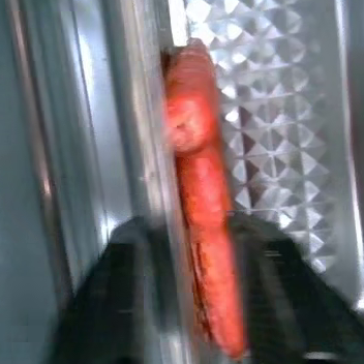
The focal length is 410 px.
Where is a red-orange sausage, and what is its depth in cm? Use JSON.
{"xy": [205, 225], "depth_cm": 9.7}
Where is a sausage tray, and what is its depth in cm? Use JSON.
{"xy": [150, 153], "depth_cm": 9.0}
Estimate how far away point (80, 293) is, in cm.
7.3
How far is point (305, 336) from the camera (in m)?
0.06
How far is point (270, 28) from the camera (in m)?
0.23
